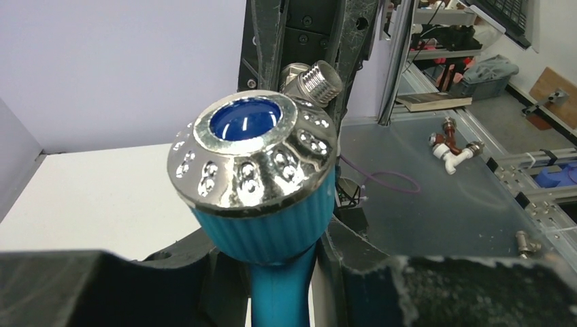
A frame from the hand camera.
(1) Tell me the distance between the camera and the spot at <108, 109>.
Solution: Around 81.4 centimetres.
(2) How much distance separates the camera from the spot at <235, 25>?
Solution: Around 71.0 centimetres.
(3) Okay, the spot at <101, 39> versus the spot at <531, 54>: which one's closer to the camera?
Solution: The spot at <101, 39>.
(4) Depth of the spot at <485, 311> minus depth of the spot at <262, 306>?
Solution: Around -7.1 centimetres.
